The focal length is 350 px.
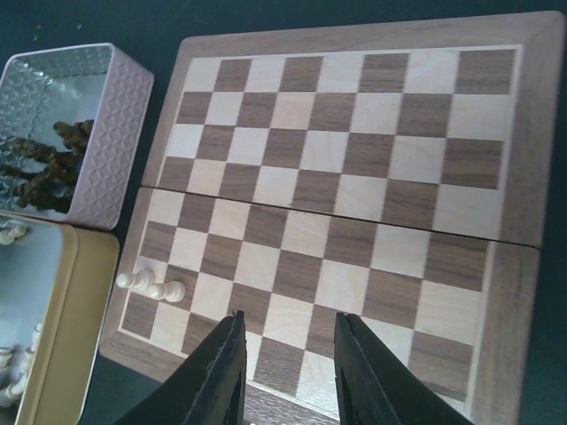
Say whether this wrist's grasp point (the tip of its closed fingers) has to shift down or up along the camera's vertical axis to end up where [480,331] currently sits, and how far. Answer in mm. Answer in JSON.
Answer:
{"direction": "down", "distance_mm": 30}

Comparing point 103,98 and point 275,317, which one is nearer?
point 275,317

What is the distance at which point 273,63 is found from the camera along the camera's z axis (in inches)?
10.75

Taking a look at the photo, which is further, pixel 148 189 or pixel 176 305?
pixel 148 189

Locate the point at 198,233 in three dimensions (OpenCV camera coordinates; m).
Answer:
(-0.063, 0.015, 0.267)

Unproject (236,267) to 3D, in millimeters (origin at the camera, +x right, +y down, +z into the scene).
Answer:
(-31, 39, 249)

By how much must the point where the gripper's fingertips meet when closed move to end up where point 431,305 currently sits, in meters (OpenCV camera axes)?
(0.084, 0.019, 0.101)

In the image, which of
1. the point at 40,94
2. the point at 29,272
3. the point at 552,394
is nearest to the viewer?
the point at 552,394

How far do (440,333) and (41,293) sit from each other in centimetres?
37.4

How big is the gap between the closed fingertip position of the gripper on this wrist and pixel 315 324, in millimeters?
131

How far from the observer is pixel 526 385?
19.2 cm

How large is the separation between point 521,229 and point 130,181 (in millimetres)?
321

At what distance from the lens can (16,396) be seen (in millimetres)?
318

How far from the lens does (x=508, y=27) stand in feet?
0.694

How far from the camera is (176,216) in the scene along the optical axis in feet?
0.911

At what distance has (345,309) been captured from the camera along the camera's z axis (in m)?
0.214

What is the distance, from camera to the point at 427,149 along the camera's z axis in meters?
0.214

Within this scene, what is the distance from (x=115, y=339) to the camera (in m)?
0.278

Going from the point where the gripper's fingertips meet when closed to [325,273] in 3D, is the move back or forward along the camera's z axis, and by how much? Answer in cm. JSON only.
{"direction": "forward", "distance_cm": 12.8}

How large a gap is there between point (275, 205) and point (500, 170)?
0.461 feet

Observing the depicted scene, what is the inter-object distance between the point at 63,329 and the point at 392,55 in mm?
330

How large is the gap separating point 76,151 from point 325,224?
0.282 metres

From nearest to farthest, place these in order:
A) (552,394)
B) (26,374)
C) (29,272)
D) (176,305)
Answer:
1. (552,394)
2. (176,305)
3. (26,374)
4. (29,272)

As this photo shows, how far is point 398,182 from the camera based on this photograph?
0.712 feet

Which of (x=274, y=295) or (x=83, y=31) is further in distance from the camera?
(x=83, y=31)

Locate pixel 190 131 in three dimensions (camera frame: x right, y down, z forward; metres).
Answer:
(-0.075, -0.069, 0.291)

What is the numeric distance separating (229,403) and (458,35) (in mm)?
249
